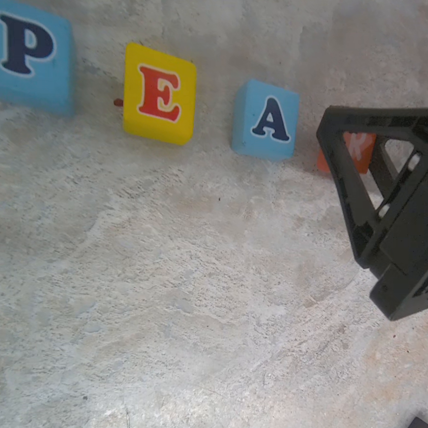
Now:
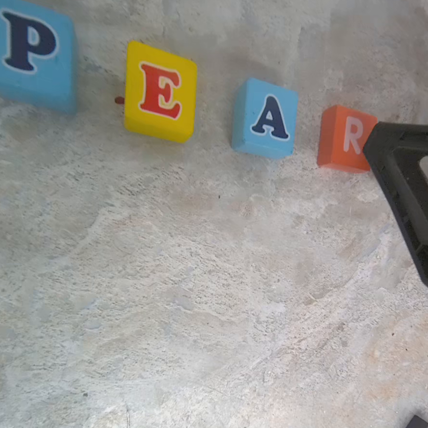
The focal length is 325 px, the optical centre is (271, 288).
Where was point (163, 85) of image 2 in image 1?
[162, 87]
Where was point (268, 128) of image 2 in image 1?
[268, 130]
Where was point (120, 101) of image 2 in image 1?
[119, 103]
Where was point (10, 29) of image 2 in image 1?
[7, 32]
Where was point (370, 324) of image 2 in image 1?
[371, 326]
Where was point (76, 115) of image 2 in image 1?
[75, 117]
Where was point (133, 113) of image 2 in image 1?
[132, 116]
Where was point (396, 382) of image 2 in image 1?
[397, 384]
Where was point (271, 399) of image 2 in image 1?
[271, 402]
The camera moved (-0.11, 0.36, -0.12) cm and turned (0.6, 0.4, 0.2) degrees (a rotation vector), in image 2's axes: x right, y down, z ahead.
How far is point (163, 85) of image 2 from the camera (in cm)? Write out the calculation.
Same point in image 1: (162, 87)
Lens distortion: small, but non-square pixels can throw off triangulation
Depth by eye ≈ 13.9 cm
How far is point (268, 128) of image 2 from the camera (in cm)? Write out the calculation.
Same point in image 1: (268, 130)
Lens distortion: small, but non-square pixels can throw off triangulation
Depth by eye ≈ 16.3 cm
